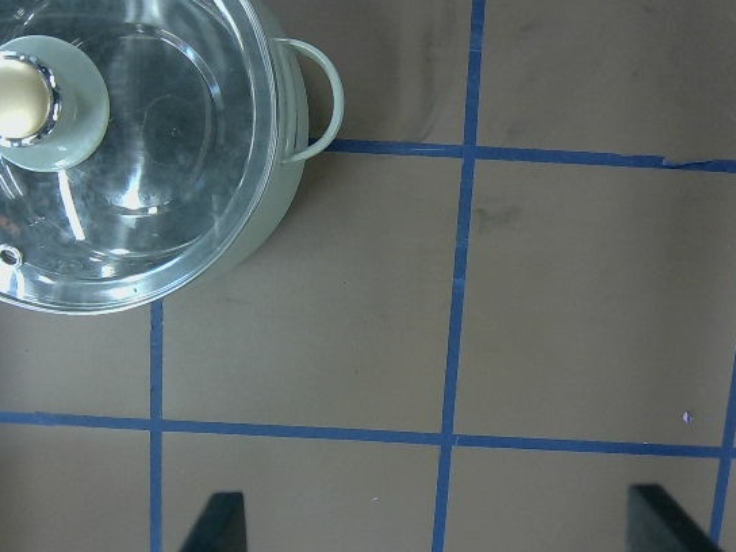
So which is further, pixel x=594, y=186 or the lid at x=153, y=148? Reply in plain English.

That's pixel x=594, y=186.

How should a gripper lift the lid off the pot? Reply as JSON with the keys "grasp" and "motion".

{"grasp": "close the fingers around the knob in the middle of the lid", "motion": "lift straight up slowly, keeping the lid level"}

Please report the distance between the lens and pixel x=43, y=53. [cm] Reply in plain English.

I'd estimate 31.1 centimetres.

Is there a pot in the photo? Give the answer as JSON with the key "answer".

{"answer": "yes"}

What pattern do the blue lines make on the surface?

A grid of rectangles

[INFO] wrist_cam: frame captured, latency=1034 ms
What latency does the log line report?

1034 ms

